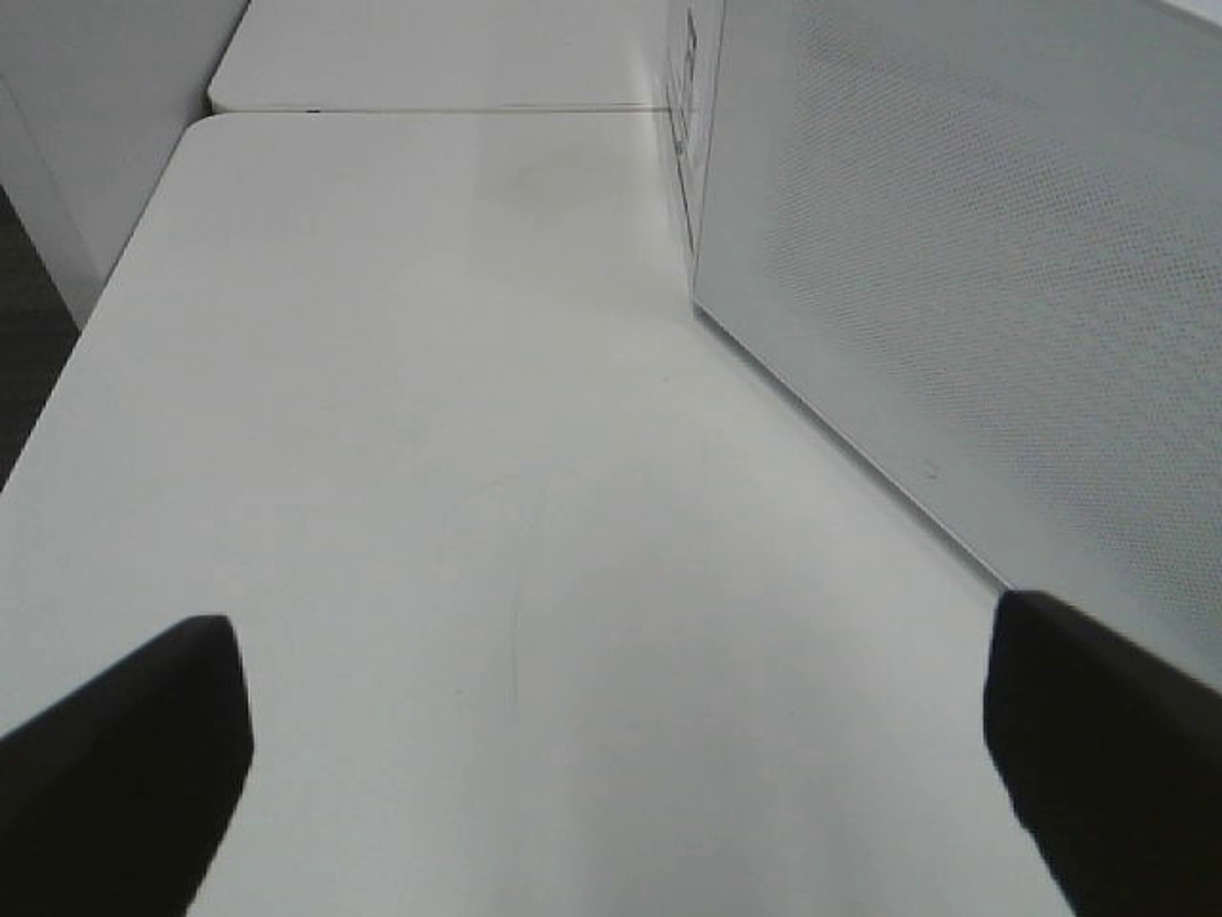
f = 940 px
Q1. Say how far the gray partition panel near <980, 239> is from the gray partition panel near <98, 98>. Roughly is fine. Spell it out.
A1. Five hundred two millimetres.

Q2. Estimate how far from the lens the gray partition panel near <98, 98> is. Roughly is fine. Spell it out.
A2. Five hundred sixty-two millimetres.

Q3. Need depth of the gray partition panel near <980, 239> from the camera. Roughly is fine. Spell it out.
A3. Three hundred fifty-two millimetres.

